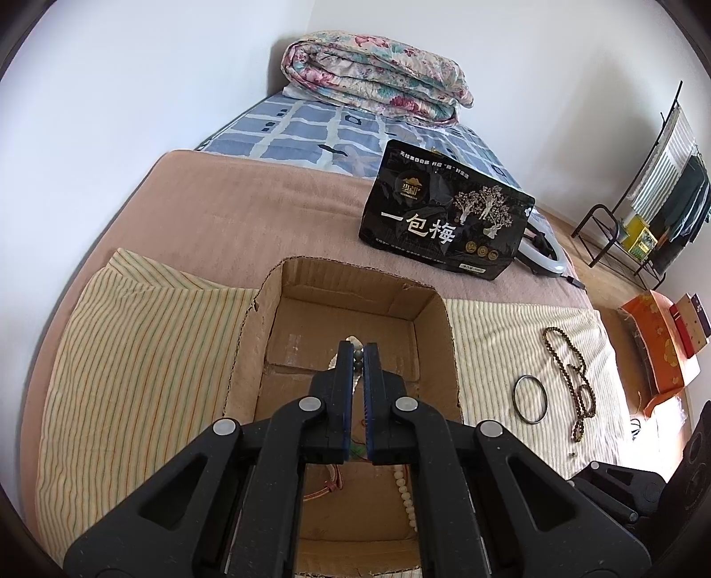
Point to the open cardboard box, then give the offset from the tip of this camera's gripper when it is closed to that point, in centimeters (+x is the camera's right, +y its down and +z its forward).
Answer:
[438, 338], offset (7.9, 2.1, 12.1)

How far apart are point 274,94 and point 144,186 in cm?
83.8

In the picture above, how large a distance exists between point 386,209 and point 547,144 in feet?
5.732

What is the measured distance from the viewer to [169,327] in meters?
0.226

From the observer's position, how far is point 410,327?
0.303 m

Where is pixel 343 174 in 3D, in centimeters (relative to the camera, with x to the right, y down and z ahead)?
(-2.5, -20.1, 49.3)

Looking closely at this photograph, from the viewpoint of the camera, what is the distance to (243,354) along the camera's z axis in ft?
0.621

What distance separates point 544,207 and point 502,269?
1.849 m

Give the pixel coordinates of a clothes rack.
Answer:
[658,196]

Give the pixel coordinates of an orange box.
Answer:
(658, 347)

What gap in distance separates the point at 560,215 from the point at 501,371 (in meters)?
2.102

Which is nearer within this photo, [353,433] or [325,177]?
[353,433]

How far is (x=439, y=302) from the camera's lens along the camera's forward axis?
0.863 ft

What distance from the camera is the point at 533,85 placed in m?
1.043

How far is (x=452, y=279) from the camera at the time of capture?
390 millimetres

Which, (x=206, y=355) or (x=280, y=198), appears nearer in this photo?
(x=206, y=355)

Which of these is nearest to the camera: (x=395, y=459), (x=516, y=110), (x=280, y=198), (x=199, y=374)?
(x=395, y=459)

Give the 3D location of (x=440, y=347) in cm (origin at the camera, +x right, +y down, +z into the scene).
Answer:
(7.9, 6.3, 24.6)

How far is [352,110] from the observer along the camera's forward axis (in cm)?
87.9

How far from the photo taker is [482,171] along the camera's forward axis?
828mm
